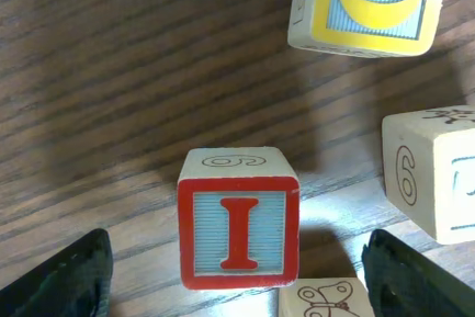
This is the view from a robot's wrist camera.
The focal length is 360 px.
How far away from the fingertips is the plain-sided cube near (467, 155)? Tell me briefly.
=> Straight-line range from the fingertips to the plain-sided cube near (467, 155): 6.4 centimetres.
